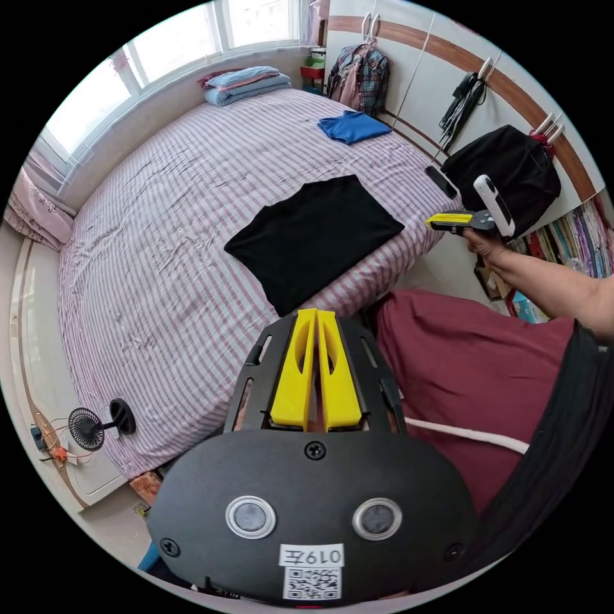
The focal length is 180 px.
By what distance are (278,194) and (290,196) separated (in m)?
0.041

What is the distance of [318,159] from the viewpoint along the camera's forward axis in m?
0.567

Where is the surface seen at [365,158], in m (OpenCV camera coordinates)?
(0.231, -0.632, 0.565)

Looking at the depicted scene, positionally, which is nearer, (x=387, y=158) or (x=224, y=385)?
(x=224, y=385)

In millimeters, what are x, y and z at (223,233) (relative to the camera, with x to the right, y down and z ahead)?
(-287, -258, 525)

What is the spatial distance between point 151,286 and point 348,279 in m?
0.691

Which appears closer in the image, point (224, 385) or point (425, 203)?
point (224, 385)

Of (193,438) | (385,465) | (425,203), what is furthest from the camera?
(425,203)

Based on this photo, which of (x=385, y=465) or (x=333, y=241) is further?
(x=333, y=241)

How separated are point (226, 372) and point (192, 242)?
45.7 cm

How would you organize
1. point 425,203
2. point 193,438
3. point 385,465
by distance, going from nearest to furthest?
point 385,465, point 193,438, point 425,203

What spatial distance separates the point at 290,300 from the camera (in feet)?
1.585

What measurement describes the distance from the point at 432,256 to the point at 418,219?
0.817 metres

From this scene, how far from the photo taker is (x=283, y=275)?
0.495 m

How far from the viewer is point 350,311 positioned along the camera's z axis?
0.540 metres

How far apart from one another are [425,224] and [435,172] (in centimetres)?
39.1

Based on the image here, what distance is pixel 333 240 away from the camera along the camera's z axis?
0.509 m

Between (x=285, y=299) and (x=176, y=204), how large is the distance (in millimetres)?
634

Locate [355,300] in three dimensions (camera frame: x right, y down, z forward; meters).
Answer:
(0.137, -0.030, 0.526)

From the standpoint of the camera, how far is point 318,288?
48.5cm

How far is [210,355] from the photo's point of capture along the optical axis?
0.478 metres

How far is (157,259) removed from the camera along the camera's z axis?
51.4cm

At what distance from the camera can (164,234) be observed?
1.730 feet
